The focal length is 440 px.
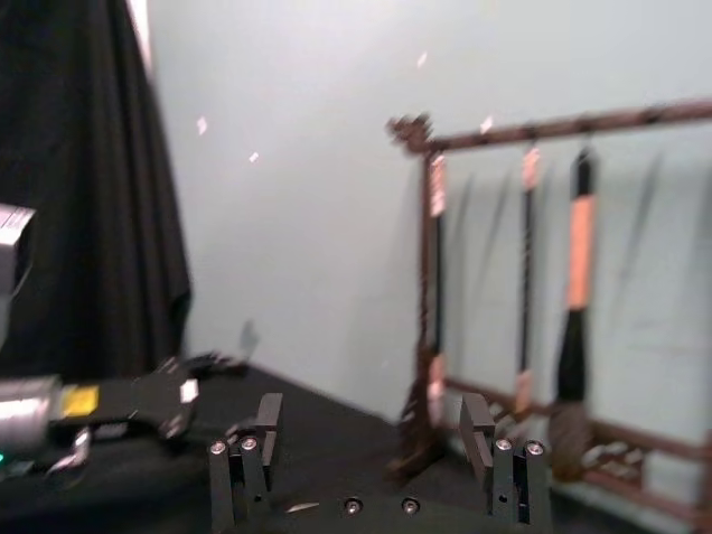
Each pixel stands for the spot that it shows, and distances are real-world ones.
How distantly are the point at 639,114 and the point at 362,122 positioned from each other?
0.34m

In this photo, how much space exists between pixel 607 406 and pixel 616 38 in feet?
1.03

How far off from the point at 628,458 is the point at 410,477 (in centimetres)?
20.0

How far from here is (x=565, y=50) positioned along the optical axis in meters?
0.39

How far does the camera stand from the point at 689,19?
12.91 inches

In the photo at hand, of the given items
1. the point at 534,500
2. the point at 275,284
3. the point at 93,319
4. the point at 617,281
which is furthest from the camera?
the point at 93,319

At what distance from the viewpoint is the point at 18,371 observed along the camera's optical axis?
833 mm

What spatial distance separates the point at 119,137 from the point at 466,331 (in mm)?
803

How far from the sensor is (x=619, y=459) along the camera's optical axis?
33.8 centimetres

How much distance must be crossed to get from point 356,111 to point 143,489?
496 mm

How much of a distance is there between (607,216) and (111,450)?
573 mm

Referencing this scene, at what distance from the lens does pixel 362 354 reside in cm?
60.9

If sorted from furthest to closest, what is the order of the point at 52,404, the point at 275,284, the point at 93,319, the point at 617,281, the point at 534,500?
the point at 93,319, the point at 275,284, the point at 617,281, the point at 52,404, the point at 534,500

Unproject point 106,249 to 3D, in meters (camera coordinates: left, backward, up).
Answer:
(0.516, -0.904, 0.037)

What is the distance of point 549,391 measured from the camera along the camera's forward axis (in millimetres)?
423

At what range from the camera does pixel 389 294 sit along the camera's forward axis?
56.6cm

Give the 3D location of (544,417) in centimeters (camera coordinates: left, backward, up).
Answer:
(-15.4, -35.9, -12.3)

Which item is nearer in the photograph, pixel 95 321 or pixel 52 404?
pixel 52 404

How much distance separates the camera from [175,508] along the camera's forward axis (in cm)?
40.3

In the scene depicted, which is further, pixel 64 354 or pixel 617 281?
pixel 64 354

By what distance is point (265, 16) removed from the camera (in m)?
0.69

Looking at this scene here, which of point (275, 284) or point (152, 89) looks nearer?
point (275, 284)

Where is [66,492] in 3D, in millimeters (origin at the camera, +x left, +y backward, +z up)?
(285, -427, -222)
